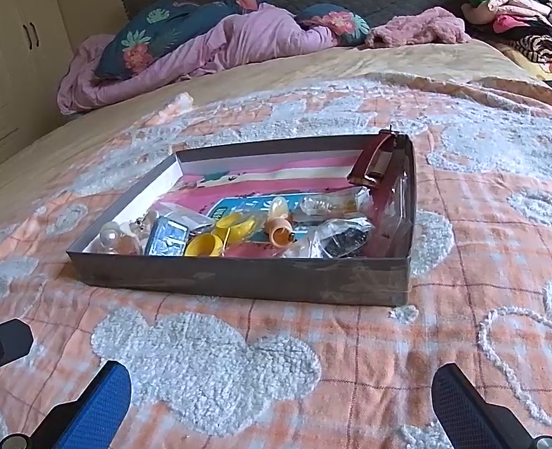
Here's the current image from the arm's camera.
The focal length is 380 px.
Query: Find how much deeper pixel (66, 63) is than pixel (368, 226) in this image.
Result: around 221.4 cm
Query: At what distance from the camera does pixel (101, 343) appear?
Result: around 26.4 cm
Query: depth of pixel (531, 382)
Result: around 15.9 cm
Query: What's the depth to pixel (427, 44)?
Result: around 126.7 cm
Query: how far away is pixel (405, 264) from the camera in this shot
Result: around 21.7 cm
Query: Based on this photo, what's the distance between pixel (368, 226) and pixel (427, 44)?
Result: around 133.7 cm
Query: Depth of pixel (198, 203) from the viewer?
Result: around 41.9 cm
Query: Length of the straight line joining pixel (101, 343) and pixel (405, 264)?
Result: around 23.3 cm
